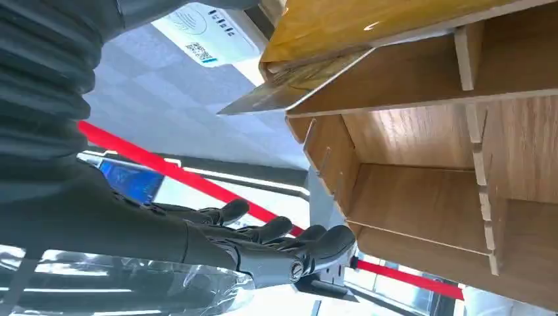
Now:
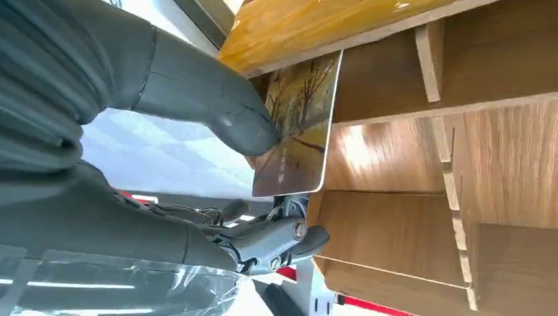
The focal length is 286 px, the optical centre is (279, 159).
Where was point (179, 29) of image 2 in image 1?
out of view
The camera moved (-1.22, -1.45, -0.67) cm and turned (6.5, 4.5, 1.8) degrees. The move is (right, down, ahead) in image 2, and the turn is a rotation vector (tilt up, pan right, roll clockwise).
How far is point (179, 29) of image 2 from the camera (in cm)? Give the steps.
Match in image 1: out of view, so can't triangulate
Estimated depth ≈ 17.2 cm
